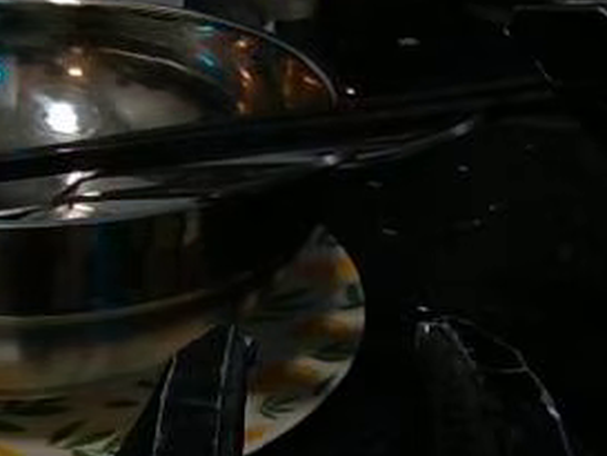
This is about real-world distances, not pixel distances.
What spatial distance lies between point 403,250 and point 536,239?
2.08 inches

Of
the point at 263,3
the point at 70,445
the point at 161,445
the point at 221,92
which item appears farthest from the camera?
the point at 263,3

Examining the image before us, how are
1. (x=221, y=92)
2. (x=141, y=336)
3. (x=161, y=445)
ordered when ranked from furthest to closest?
(x=221, y=92) > (x=141, y=336) > (x=161, y=445)

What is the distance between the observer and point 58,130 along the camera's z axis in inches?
10.73

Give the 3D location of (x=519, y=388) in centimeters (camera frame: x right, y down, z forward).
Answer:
(2.1, 1.6, 9.0)

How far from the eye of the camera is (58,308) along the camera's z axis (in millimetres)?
177

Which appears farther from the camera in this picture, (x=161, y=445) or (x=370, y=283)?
(x=370, y=283)

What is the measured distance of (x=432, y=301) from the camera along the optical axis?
0.863ft

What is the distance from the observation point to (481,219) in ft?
1.12

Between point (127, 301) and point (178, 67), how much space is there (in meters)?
0.12

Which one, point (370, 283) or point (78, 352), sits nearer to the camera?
point (78, 352)

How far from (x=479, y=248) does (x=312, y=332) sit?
9.1cm

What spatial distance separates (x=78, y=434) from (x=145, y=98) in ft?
0.38

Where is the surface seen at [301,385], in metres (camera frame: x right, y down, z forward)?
(-0.001, 0.041, 0.234)

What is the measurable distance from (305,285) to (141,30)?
0.10m

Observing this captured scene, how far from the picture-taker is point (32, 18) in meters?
0.29

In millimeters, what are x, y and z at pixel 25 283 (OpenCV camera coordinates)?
(-54, 11, 173)

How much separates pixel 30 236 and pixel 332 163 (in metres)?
0.06

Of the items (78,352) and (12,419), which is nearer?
(78,352)

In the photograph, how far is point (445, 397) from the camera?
3.72 inches

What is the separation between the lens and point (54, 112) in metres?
0.28

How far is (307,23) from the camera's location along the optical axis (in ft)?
1.95

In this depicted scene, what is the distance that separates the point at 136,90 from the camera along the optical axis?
0.29 metres
